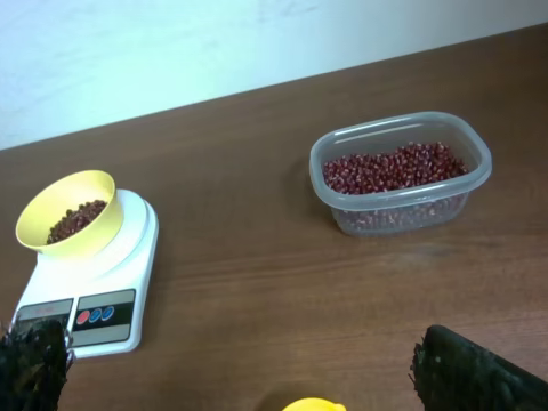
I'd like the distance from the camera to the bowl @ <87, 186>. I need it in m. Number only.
0.47

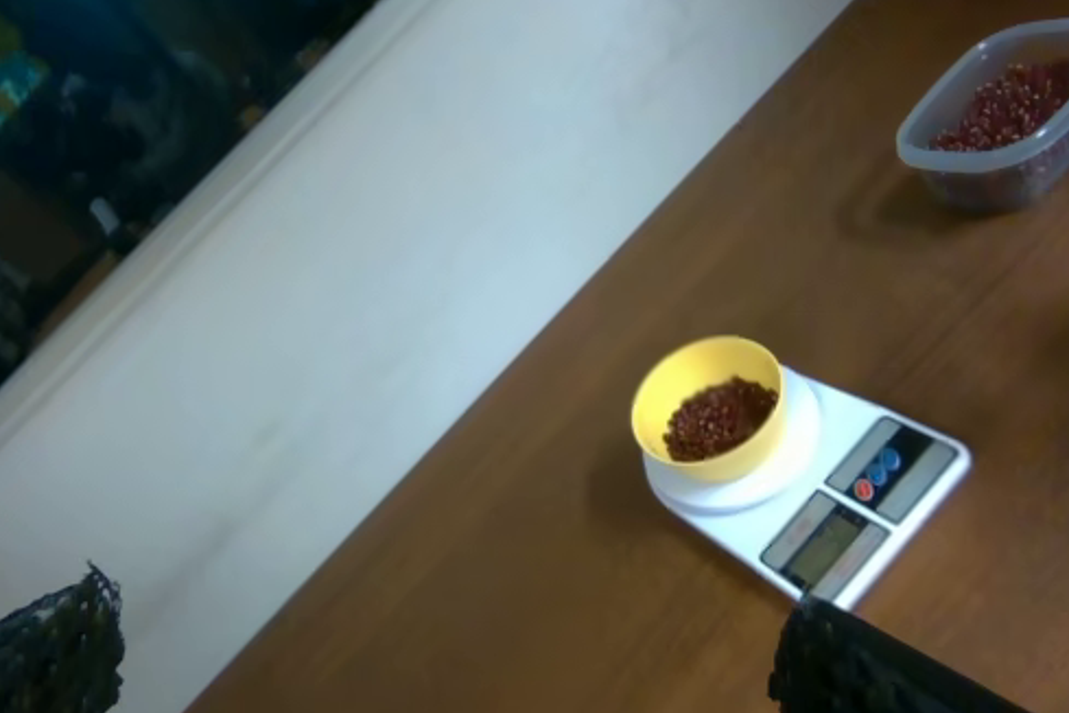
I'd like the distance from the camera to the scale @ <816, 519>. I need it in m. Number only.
0.50

